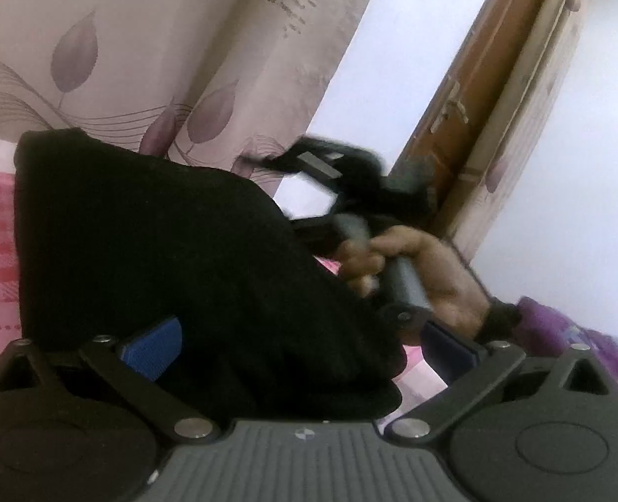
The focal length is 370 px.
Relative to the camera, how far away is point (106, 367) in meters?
0.077

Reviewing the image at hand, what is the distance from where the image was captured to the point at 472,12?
2.470ft

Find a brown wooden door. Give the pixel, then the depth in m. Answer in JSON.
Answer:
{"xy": [482, 65], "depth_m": 0.962}

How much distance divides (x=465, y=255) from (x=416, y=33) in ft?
3.252

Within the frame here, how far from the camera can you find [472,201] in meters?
1.218

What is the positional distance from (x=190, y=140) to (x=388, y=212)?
260 millimetres

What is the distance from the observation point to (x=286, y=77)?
0.494m

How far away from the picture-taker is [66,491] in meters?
0.038

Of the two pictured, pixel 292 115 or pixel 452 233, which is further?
pixel 452 233

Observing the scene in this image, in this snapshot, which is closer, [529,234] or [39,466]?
[39,466]

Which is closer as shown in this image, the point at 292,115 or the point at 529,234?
the point at 292,115

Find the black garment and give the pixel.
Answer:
(169, 259)

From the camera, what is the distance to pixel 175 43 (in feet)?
1.177

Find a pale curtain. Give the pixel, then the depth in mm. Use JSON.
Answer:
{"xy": [110, 25], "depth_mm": 291}

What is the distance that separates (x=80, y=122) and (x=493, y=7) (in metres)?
1.085

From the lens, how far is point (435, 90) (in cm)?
85.1

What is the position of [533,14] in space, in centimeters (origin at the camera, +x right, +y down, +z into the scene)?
(86.6, -88.3, 99.2)

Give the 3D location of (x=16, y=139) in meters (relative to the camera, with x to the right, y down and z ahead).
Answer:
(-0.307, -0.112, 0.283)

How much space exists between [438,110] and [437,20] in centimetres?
28.0

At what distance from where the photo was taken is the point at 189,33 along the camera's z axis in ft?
1.187
